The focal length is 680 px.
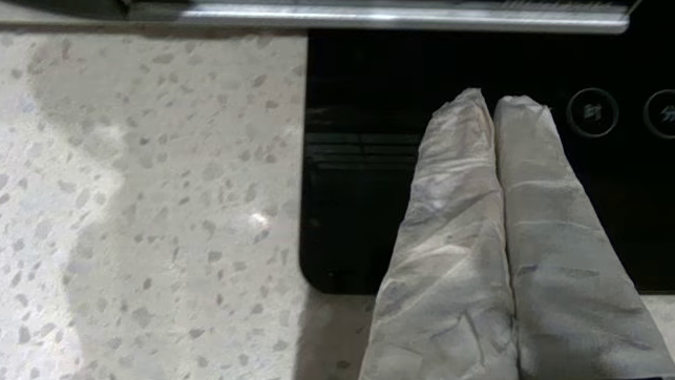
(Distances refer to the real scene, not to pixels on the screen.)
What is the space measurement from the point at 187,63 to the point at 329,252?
6.3 centimetres

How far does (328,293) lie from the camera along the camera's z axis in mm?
164

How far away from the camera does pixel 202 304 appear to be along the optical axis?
0.569ft

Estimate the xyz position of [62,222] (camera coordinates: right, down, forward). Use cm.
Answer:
(-6.7, 0.8, 18.0)

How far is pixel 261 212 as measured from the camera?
0.17 metres

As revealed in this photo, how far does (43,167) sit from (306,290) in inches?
2.90

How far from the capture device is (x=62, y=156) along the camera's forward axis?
182 millimetres

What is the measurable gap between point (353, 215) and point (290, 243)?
18 millimetres

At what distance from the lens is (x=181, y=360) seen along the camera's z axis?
17.2cm

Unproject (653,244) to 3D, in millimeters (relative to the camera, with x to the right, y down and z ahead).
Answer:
(77, 13, 158)

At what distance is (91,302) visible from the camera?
17.6cm

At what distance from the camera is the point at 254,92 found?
18.1cm

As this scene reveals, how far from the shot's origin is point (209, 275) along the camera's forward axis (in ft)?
0.57

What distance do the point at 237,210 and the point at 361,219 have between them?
0.03 meters

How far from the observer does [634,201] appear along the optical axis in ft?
0.53

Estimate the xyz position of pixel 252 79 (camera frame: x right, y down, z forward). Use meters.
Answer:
(-0.021, -0.029, 0.181)

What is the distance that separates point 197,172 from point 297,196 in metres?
0.03

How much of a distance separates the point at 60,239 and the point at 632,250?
0.461ft
